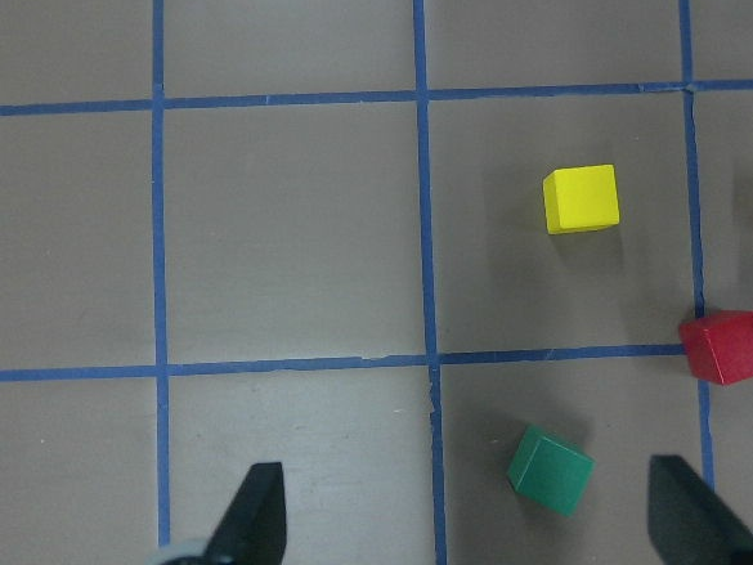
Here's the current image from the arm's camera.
Input: Quick one: lateral offset from the jaws to the green cube at [550, 471]?
Output: 9.2 centimeters to the right
Input: Estimate how much forward motion is left before the fingertips draw level with the yellow cube at [579, 194].
Output: 33.9 centimeters
Input: How much more forward travel do the fingers need to be level with the red block at [727, 346]?
Output: 32.1 centimeters
Input: please estimate depth for the green cube at [550, 471]
Output: 47.5 centimeters
Input: Q: in the tool frame, how should the end effector translate to align with the yellow cube at [579, 194]?
Output: 11.9 centimeters to the right, then 7.2 centimeters up
Input: In order to align with the red block at [727, 346], should the arm translate left or right?
Output: right
